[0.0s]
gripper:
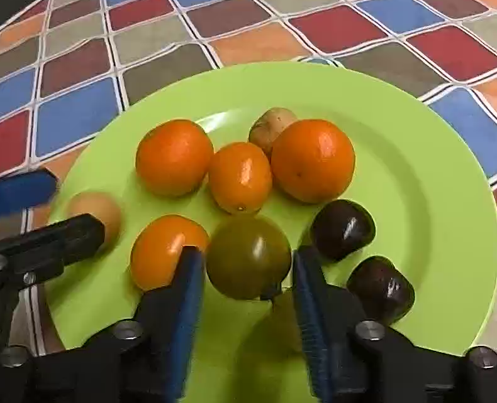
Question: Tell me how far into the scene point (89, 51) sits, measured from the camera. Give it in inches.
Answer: Its depth is about 12.7 in.

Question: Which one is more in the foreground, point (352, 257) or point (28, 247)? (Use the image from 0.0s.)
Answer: Point (28, 247) is closer to the camera.

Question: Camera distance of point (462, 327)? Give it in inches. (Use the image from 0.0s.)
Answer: Around 5.1 in.

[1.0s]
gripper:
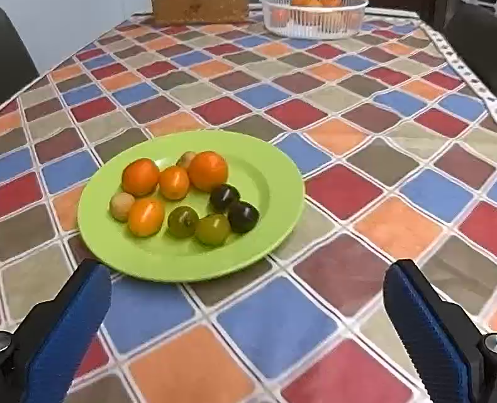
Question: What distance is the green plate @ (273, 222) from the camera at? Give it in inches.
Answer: I'd say 13.3 in.

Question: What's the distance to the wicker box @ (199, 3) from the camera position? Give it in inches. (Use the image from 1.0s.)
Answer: It's roughly 34.8 in from the lens.

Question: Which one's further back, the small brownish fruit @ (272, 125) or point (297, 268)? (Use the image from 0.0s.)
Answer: The small brownish fruit @ (272, 125) is further away.

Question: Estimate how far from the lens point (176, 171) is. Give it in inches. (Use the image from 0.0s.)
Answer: Point (176, 171) sits about 7.0 in away.

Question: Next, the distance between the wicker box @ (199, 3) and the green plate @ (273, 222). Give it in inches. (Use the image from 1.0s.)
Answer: Around 30.2 in.

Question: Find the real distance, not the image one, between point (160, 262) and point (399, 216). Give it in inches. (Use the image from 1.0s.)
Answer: It's about 8.8 in.

